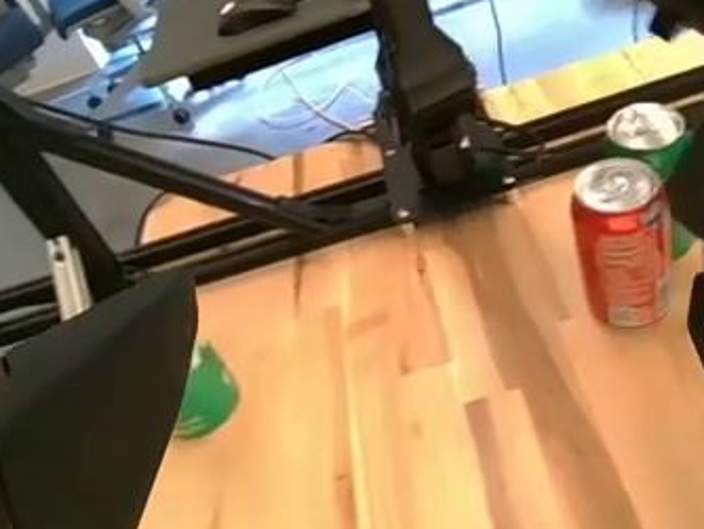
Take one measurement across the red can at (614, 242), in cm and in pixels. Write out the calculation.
Real span ≈ 6.2 cm
Endpoints: (576, 242), (669, 242)
Span in pixels = 669 - 576 = 93 px
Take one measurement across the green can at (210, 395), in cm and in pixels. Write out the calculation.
Real span ≈ 6.5 cm
Endpoints: (201, 436), (220, 356)
Span in pixels = sqrt((220 - 201)^2 + (436 - 356)^2) = 82 px
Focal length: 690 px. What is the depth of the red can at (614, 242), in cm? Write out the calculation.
Depth = focal length * real span / span in pixels = 690 * 6.2 / 93 = 46.0 cm
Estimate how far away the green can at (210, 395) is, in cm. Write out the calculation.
Depth = focal length * real span / span in pixels = 690 * 6.5 / 82 = 54.7 cm
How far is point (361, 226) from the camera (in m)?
0.686
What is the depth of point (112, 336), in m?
0.078
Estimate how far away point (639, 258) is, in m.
0.465
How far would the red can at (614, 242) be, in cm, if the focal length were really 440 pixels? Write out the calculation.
Depth = focal length * real span / span in pixels = 440 * 6.2 / 93 = 29.3 cm
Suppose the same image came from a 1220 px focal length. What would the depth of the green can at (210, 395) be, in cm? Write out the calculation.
Depth = focal length * real span / span in pixels = 1220 * 6.5 / 82 = 96.7 cm
